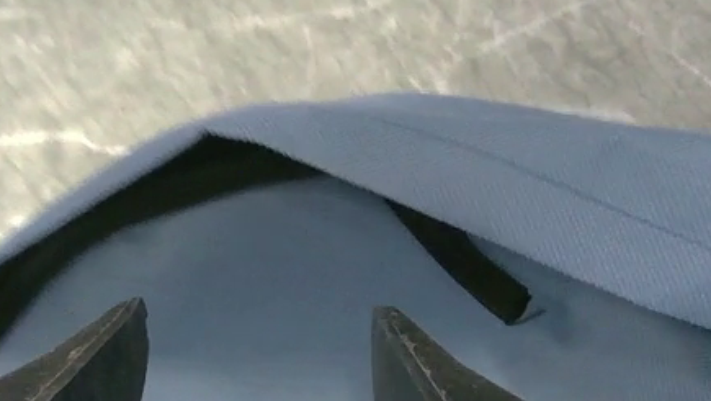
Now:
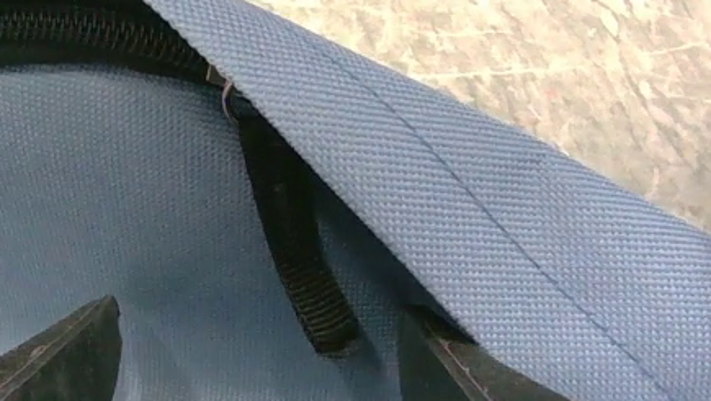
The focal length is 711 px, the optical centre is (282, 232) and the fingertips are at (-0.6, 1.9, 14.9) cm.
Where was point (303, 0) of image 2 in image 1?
[373, 1]
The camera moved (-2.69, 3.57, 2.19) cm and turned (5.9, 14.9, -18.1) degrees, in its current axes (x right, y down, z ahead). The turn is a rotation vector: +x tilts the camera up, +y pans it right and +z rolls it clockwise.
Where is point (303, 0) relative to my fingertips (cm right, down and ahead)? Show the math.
In image 1: (373, 1)
Lens distortion: small
With the camera's turn undone = (373, 1) rotated by (-5.9, -14.9, 18.1) degrees = (244, 90)
Shift in y = 90 − 0 = 90 px
Pixels from centre = 90 − 232 = -142 px
Depth = (focal length × move down − pixels from centre × move ahead) / shift = (711 × 3.57 − (-142) × 2.19) / 90 = (2538.27 − (-310.98)) / 90 = 2849.25 / 90 = 31.7 cm
Right of the camera = (x − centre x) × depth / focal length = (303 − 282) × 31.7 / 711 = 0.9 cm
Down from the camera = (y − centre y) × depth / focal length = (0 − 232) × 31.7 / 711 = -10.3 cm
Offset = (right, down, depth) − fingertips = (0.9, -10.3, 31.7) − (-0.6, 1.9, 14.9) = (1.5, -12.2, 16.8) cm
Between the fingers? no
